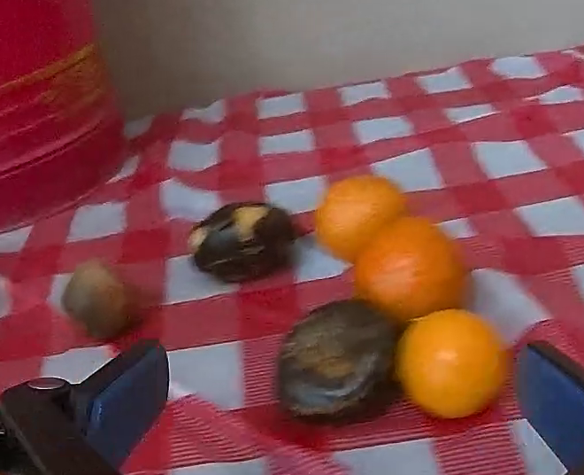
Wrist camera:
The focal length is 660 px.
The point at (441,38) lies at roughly 46.2 cm from the camera.
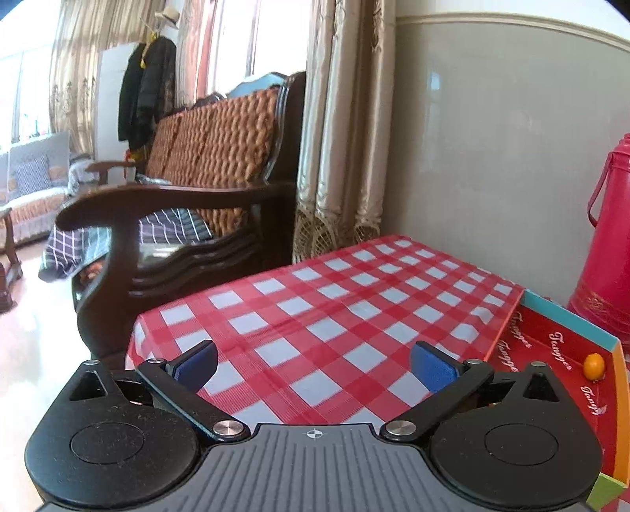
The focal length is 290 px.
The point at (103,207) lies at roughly 43.7 cm from the camera.
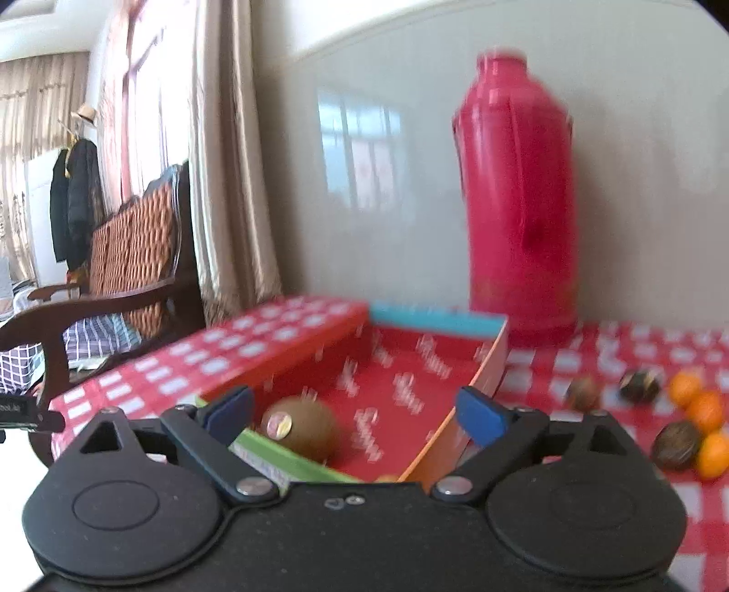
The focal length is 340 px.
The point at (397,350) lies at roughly 38.8 cm from the camera.
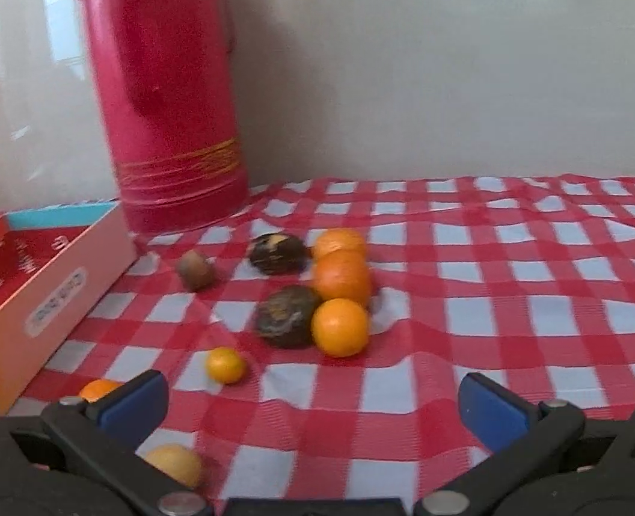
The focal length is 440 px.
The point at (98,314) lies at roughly 31.6 cm from the camera.
